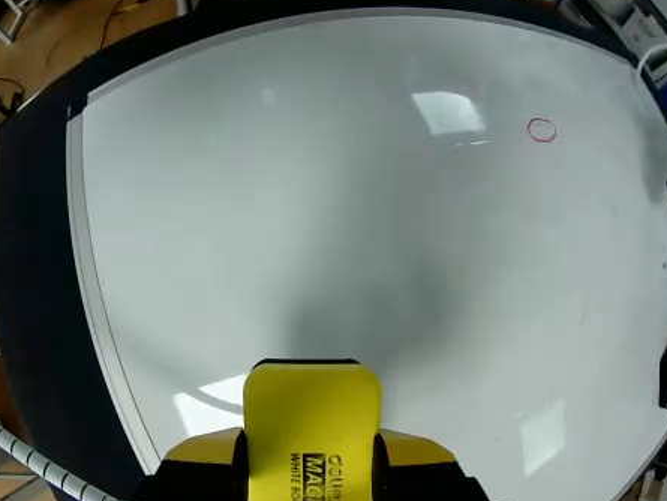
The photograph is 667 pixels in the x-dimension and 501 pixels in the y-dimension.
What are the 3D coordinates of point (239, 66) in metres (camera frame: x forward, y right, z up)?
(0.204, -0.067, 0.143)

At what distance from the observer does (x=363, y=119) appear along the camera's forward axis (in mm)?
203

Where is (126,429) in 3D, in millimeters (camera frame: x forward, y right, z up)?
(147, -134, -112)

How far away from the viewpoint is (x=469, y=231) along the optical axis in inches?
7.69

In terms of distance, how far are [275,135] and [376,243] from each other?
0.095 m

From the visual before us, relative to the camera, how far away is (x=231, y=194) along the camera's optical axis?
0.184m

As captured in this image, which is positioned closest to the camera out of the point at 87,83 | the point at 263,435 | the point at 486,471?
the point at 263,435

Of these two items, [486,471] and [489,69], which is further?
[489,69]

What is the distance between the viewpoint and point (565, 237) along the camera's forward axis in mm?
206

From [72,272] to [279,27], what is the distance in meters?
0.248

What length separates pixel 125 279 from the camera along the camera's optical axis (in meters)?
0.167

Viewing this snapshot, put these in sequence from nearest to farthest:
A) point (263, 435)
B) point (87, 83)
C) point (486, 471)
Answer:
point (263, 435) < point (486, 471) < point (87, 83)

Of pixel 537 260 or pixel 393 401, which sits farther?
pixel 537 260

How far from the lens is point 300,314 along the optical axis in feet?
0.572

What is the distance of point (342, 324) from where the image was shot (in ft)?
0.576

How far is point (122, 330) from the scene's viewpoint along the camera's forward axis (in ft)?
0.527

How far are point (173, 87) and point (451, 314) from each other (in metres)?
0.254

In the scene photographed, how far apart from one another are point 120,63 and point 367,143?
0.761 ft

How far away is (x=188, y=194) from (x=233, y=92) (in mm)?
83

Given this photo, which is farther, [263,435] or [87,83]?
[87,83]

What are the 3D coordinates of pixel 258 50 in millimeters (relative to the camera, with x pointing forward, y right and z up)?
(209, -54, 161)

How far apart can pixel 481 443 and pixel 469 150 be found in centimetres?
20.5

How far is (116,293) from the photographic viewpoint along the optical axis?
16.5 centimetres
